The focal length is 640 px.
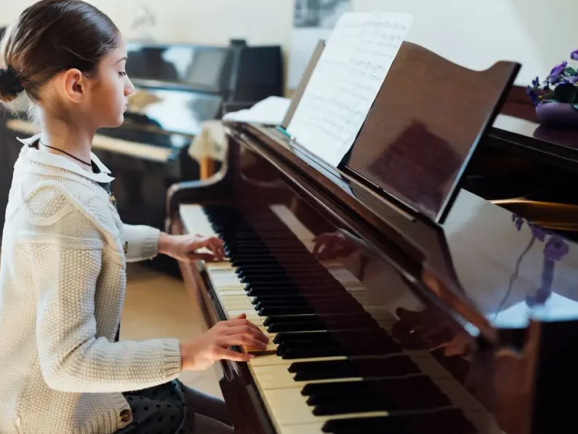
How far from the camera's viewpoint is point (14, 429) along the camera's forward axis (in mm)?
1170

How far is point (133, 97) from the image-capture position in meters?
3.56

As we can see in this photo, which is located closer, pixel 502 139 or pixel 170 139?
pixel 502 139

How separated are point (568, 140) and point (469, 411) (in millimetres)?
784

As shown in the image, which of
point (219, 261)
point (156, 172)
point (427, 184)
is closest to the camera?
point (427, 184)

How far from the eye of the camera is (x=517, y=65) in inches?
35.1

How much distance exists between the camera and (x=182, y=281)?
356cm

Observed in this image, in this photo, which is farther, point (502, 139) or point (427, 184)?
point (502, 139)

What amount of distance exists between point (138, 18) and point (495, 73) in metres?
3.34

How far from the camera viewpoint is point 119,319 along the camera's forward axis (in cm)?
129

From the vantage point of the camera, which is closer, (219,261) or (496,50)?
(219,261)

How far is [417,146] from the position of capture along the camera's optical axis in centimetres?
108

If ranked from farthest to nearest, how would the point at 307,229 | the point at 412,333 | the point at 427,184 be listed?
the point at 307,229 > the point at 427,184 > the point at 412,333

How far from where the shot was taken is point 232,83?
10.4ft

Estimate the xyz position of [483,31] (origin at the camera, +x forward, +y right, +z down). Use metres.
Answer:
(2.27, 0.69, -0.66)

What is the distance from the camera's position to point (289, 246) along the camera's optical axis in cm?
143

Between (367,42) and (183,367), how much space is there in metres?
0.78

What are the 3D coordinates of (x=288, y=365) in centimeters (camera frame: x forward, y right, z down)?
(110, 0, 26)

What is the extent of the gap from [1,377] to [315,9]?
8.02ft

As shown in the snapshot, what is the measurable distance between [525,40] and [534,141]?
910 mm

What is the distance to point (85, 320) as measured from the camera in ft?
3.50

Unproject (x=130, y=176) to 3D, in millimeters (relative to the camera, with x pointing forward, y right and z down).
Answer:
(3438, -862, -220)

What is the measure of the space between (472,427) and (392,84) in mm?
677
